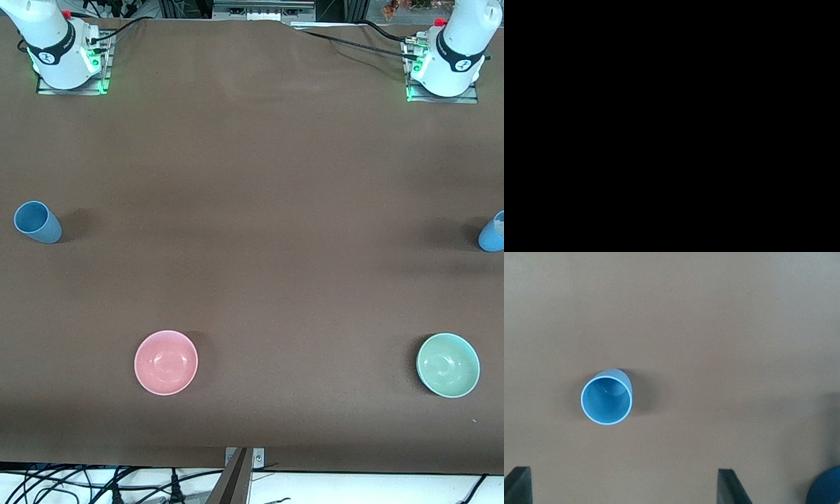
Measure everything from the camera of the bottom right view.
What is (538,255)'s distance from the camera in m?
0.522

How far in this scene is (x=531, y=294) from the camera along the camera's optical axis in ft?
1.761

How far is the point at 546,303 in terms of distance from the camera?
1.778 ft

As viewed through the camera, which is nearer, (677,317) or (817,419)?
(677,317)

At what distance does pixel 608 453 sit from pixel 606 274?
338 millimetres

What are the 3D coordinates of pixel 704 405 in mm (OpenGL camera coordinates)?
(60, -51, -604)

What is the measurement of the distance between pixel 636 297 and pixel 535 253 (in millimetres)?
192

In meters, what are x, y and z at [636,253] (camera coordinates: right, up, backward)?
(-0.062, 0.213, -0.531)

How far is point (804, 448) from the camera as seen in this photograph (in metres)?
0.635

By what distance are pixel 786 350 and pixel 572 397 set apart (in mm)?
402

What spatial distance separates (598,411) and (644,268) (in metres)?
0.255

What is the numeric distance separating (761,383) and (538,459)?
0.453 m

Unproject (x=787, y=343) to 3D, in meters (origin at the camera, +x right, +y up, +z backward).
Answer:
(0.207, 0.063, -0.583)

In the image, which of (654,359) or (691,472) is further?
(691,472)

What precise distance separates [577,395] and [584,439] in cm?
9.0

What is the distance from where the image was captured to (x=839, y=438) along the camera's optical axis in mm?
634

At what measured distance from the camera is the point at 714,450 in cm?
62.7

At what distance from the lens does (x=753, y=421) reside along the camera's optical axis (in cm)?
61.6

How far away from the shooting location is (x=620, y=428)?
60.7 centimetres

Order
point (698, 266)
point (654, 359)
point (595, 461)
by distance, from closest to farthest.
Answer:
1. point (698, 266)
2. point (654, 359)
3. point (595, 461)

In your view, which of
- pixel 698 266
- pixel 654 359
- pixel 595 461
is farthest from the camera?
pixel 595 461

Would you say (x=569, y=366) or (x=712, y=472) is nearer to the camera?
(x=569, y=366)

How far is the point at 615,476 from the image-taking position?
630 mm
